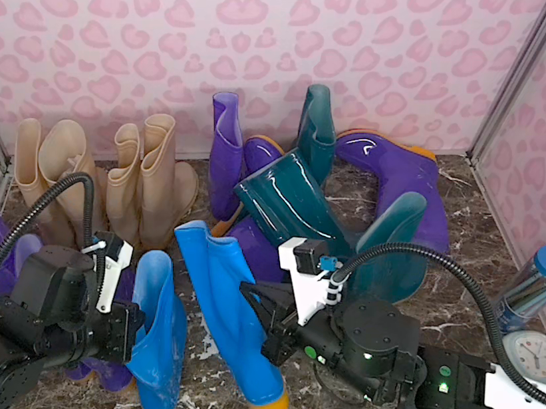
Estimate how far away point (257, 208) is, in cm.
90.6
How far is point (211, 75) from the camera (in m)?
1.099
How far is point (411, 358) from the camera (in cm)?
45.7
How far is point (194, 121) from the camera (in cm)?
119.2
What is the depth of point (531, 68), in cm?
104.6
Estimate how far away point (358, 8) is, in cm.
98.5
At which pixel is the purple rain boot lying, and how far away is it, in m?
(233, 160), 0.907 m
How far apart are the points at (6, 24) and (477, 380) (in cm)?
99.7
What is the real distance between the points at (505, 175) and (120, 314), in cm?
101.4
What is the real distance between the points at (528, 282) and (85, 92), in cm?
94.7
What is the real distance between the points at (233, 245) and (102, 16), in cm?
62.2
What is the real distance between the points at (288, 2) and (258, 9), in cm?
6.1
